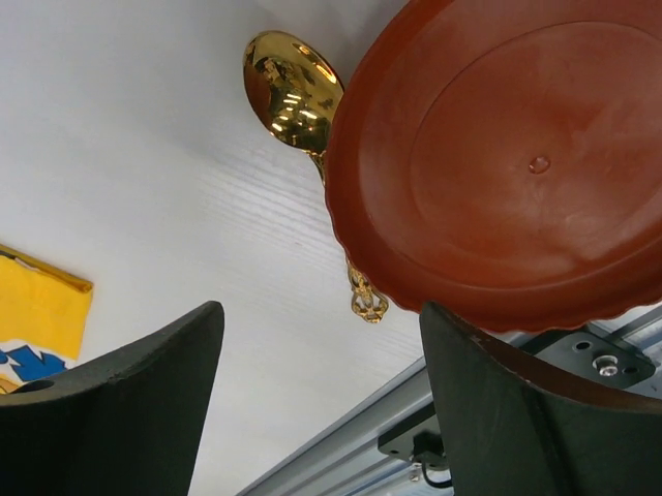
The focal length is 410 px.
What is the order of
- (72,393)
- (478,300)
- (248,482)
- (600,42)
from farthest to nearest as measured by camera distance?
(248,482) > (478,300) > (600,42) > (72,393)

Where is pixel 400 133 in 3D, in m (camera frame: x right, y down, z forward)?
(0.027, -0.046, 0.158)

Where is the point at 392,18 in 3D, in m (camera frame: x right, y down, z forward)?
(0.021, -0.078, 0.135)

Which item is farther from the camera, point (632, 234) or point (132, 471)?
point (632, 234)

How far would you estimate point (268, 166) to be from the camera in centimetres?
17.7

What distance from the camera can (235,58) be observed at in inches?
5.81

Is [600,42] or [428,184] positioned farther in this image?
[428,184]

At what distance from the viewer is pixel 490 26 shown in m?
0.13

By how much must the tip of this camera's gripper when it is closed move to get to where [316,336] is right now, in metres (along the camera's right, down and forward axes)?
(-0.006, 0.033, 0.107)

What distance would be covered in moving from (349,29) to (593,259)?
0.16 metres

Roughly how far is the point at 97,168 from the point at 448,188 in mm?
158

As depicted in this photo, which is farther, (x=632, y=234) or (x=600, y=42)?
(x=632, y=234)

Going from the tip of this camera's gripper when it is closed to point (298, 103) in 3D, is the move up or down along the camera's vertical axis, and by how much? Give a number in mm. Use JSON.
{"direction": "up", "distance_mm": 73}

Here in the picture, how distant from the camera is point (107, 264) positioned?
225 millimetres

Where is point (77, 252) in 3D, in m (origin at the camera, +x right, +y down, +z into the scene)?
(-0.140, 0.001, 0.221)

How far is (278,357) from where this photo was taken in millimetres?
275

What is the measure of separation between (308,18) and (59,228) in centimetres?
16.7

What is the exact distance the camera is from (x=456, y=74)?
5.65 inches

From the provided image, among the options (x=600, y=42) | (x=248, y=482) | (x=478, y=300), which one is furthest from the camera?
(x=248, y=482)

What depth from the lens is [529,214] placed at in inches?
7.12

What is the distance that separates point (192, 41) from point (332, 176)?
70 millimetres

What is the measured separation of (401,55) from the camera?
0.14m

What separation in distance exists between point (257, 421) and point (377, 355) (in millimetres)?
141

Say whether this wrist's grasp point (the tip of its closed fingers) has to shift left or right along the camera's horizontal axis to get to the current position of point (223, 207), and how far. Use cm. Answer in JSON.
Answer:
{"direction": "left", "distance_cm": 4.7}

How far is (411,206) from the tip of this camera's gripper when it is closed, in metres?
0.07

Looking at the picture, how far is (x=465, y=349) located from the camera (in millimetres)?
101

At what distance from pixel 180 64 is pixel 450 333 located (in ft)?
0.44
